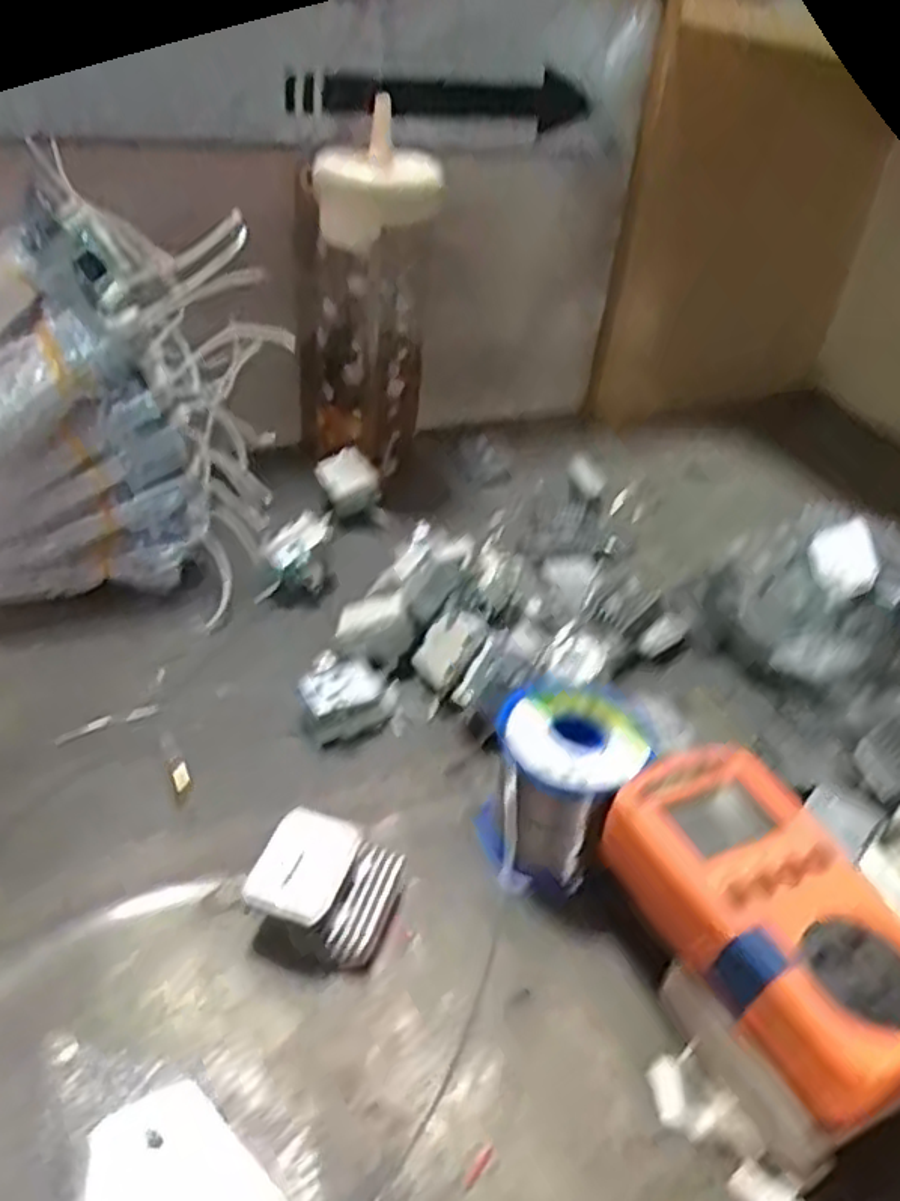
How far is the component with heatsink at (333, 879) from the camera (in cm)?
36.4
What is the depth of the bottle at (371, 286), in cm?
60.8
